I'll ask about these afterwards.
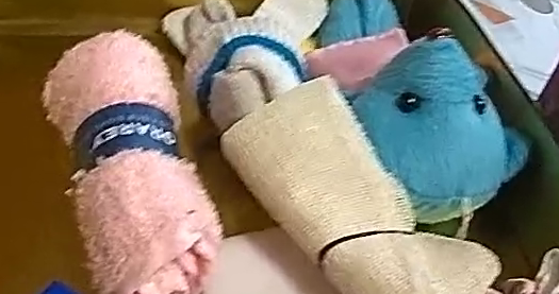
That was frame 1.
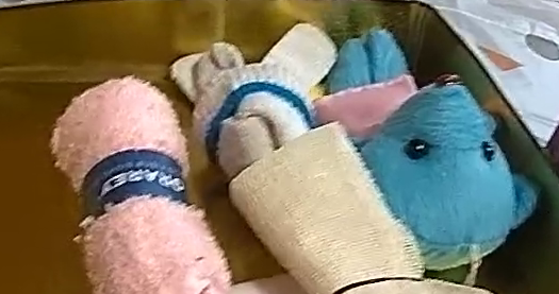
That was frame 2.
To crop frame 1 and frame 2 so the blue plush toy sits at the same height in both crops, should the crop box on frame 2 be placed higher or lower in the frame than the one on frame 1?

lower

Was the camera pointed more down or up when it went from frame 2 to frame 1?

down

